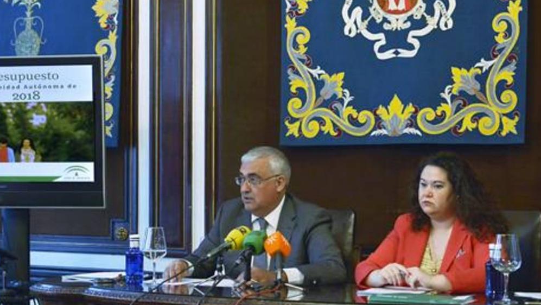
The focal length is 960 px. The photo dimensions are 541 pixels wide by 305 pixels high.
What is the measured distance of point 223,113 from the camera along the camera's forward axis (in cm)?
464

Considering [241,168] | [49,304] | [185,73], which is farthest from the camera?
[185,73]

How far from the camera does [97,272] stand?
15.9 feet

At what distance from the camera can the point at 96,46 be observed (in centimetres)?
492

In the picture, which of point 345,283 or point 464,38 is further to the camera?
point 464,38

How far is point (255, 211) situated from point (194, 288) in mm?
698

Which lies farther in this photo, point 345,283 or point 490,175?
point 490,175

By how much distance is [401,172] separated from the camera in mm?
4407

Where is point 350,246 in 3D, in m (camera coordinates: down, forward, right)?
(0.37, 3.87, 0.32)

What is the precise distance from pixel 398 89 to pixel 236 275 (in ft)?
3.90

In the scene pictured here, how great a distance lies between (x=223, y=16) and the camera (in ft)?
15.2

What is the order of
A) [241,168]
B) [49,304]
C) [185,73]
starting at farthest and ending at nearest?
[185,73], [241,168], [49,304]

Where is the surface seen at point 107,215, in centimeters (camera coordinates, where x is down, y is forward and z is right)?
(32, 496, -84)

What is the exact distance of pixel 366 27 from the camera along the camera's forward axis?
441cm

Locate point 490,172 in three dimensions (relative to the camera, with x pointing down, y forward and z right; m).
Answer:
(0.09, 4.27, 0.97)

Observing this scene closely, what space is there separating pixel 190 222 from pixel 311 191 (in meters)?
0.65

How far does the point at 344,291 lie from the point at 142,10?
7.23 feet

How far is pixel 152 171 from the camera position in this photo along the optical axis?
4.84m

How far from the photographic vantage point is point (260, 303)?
9.66 feet

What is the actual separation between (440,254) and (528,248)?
0.35 meters

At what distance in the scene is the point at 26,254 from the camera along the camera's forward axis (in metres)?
4.51

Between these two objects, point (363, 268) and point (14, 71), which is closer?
point (363, 268)

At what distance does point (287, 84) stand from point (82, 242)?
1392 mm
